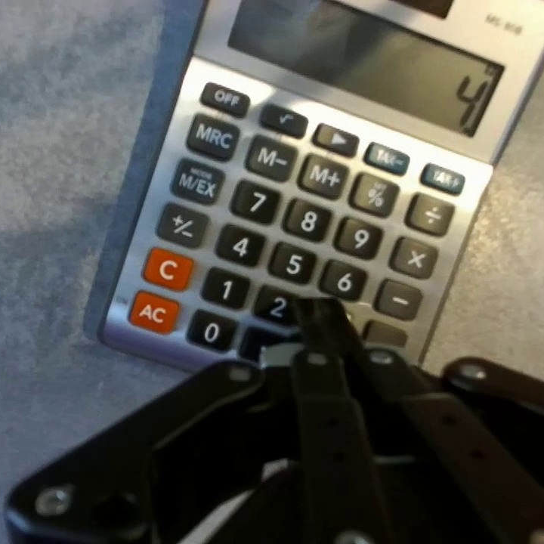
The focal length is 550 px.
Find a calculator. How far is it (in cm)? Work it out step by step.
Location: (295, 236)
Opposite edges: (170, 122), (473, 221)
Span in the image = sqrt((473 - 170)**2 + (221 - 122)**2) = 319 px
Physical span ~ 10.1 cm
Distance = focal length * physical span / span in the image = 550 * 10.1 / 319 = 17.4 cm
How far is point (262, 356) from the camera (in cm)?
16.1
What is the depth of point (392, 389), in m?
0.113
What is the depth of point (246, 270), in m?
0.174
